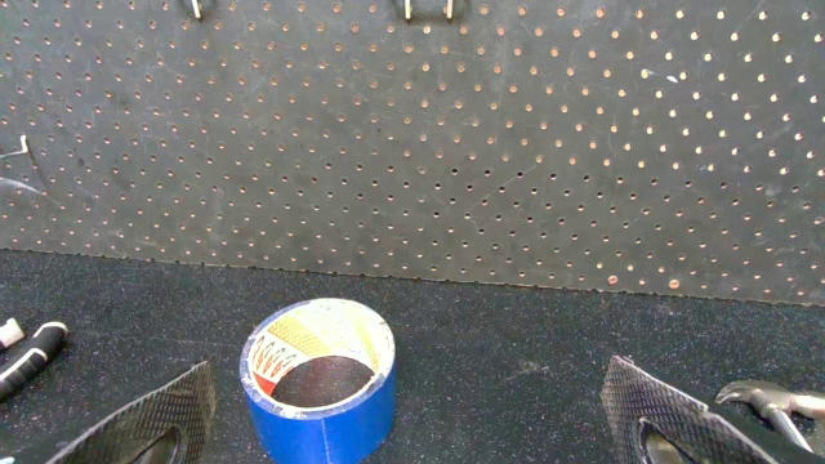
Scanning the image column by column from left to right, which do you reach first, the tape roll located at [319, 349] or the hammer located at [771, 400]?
the tape roll
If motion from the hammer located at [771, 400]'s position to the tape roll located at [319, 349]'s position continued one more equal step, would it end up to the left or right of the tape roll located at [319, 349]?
left
